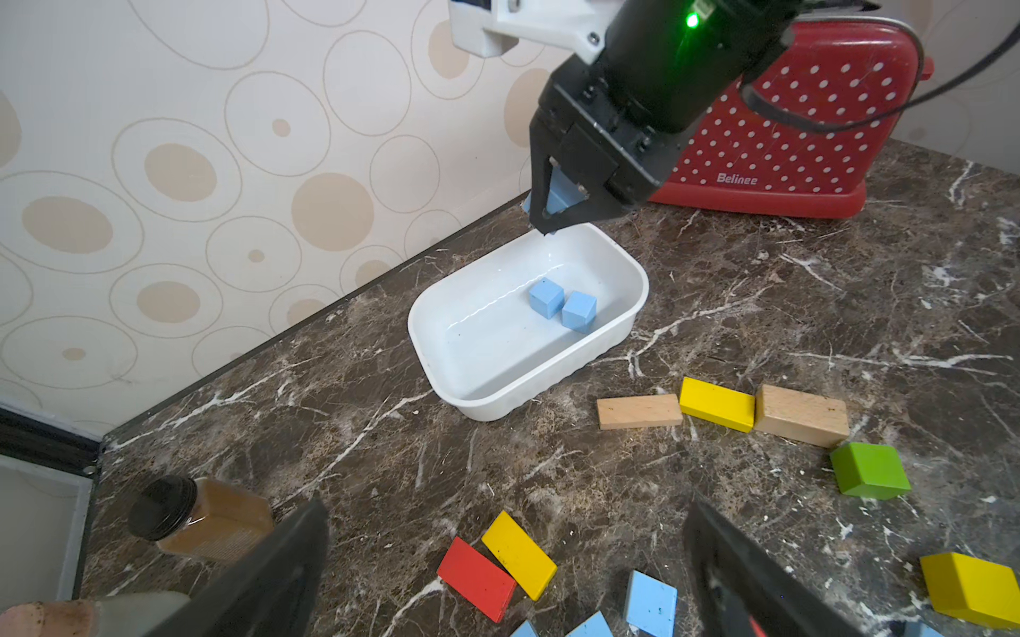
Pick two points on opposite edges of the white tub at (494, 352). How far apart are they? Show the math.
Real size: about 16.7 cm
Opposite edges: (490, 252), (567, 375)
Apparent size = sqrt((567 - 490)^2 + (375 - 252)^2) = 145 px
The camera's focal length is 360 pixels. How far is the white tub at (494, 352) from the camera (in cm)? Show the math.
Distance = focal length * real size / apparent size = 360 * 16.7 / 145 = 41.5 cm
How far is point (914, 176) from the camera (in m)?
0.46
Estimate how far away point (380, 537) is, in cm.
33.1
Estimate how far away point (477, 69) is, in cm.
48.7
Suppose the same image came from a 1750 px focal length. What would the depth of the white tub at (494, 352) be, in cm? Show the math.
Distance = focal length * real size / apparent size = 1750 * 16.7 / 145 = 201.6 cm
